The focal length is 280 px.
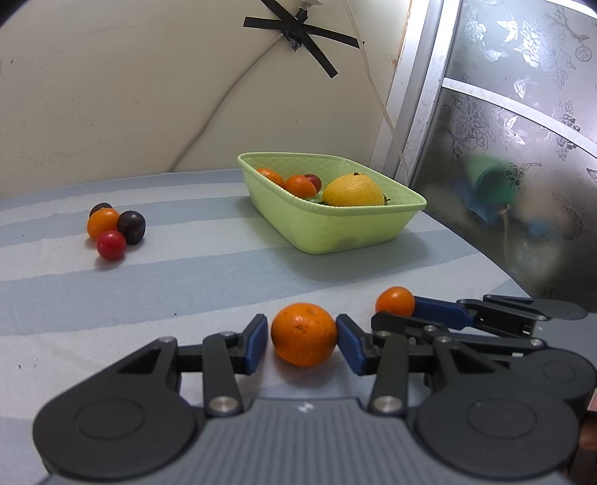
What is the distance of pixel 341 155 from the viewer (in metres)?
0.548

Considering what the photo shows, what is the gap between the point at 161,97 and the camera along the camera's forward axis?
0.318m

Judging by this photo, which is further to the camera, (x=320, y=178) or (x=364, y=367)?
(x=320, y=178)

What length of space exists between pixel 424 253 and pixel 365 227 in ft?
0.336

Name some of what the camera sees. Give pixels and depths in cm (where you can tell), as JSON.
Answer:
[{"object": "patterned glass door", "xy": [504, 131]}, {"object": "green basket", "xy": [336, 215], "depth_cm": 20.7}, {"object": "orange mandarin", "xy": [303, 334], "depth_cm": 13.2}, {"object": "big yellow citrus", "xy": [353, 190], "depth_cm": 25.8}]

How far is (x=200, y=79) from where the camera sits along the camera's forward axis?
332 millimetres

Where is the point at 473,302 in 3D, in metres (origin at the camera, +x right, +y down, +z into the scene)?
(0.116, 0.032, 0.166)

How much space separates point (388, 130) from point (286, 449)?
612mm

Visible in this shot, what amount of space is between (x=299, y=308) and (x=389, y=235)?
174 mm

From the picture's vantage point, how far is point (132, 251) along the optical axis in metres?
0.200

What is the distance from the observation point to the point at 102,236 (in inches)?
6.83

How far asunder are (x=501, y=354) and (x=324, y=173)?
0.328 metres

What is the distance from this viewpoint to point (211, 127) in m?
0.388

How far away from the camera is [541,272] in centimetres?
35.8

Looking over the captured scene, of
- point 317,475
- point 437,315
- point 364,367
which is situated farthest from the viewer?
point 437,315

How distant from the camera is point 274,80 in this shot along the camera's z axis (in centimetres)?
38.9

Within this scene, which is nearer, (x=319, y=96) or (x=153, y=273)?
(x=153, y=273)

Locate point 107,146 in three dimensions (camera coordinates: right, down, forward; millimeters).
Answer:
(-296, -165, 313)
